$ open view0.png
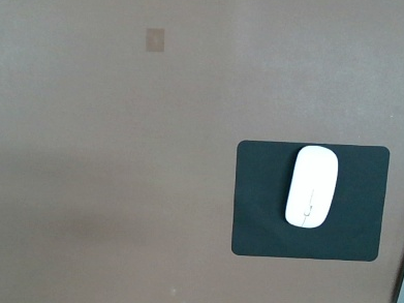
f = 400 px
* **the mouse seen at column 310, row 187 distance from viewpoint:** 54 cm
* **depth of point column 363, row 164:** 56 cm
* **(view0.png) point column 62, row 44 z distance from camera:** 53 cm
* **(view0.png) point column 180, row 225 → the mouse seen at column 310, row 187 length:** 19 cm
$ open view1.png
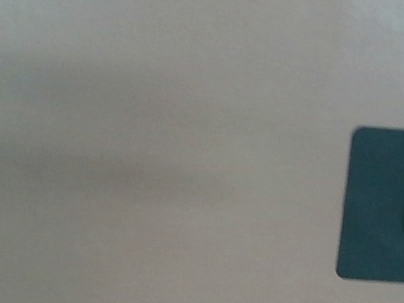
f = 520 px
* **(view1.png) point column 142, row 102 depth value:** 51 cm
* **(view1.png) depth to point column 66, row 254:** 56 cm
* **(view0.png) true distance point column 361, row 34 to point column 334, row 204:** 23 cm
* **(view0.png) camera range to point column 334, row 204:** 56 cm
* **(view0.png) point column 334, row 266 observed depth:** 57 cm
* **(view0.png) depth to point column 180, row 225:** 56 cm
